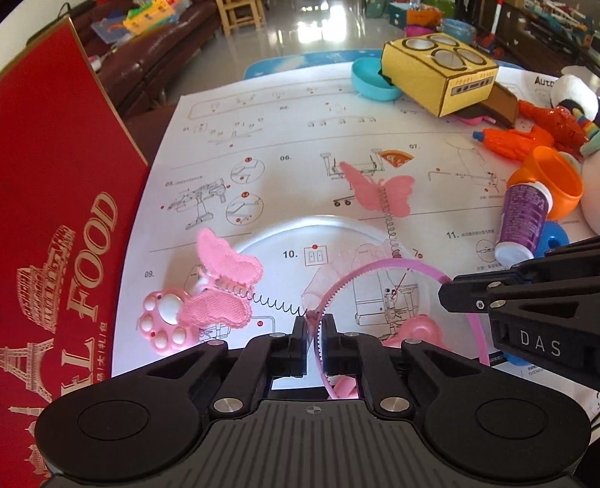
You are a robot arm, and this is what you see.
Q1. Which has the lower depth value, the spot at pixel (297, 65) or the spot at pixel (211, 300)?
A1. spot at pixel (211, 300)

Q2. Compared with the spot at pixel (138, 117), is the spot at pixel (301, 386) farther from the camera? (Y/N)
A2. N.

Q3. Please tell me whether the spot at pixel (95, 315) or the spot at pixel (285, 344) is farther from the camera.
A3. spot at pixel (95, 315)

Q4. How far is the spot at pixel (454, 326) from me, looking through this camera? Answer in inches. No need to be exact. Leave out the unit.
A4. 7

